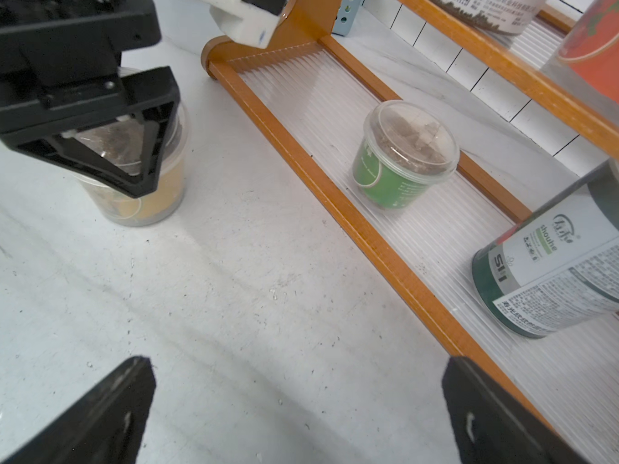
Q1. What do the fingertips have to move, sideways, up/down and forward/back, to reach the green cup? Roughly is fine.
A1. right by 81 mm; up by 14 mm; forward by 161 mm

